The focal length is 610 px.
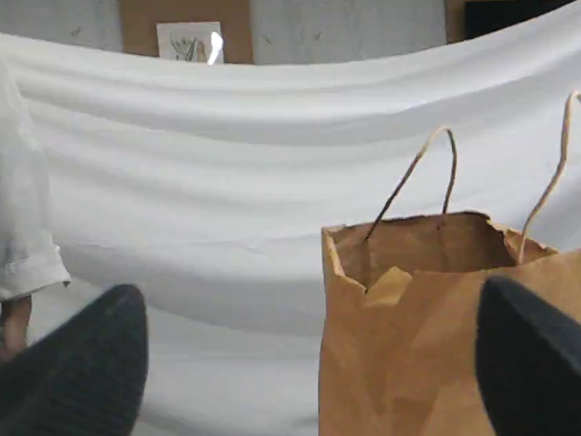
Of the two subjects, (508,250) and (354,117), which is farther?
(354,117)

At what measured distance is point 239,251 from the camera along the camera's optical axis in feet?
3.950

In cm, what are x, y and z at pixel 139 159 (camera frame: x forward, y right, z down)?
(118.4, -29.2, -11.3)

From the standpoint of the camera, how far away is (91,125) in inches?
46.64

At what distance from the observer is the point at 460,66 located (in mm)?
1192

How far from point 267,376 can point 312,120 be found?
531 mm

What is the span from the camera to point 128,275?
118.5cm

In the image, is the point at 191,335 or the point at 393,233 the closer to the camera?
the point at 393,233

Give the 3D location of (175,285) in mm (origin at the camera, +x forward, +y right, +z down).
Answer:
(1196, -222, 129)

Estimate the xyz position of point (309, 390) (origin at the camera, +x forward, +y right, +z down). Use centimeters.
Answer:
(130.0, 4.0, 35.7)

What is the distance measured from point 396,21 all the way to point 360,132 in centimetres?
211.8

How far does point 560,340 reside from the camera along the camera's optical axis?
9.1 cm

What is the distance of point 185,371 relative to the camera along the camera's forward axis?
1.254 m

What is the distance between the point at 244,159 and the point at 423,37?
7.355 feet

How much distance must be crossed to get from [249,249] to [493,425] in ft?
3.600

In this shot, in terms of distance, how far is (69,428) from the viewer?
3.47 inches

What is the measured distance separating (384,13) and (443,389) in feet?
9.864

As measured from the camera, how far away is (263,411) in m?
1.294

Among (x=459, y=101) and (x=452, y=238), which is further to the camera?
(x=459, y=101)

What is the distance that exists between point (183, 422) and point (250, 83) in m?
0.694

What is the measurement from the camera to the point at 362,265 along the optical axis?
0.490 m
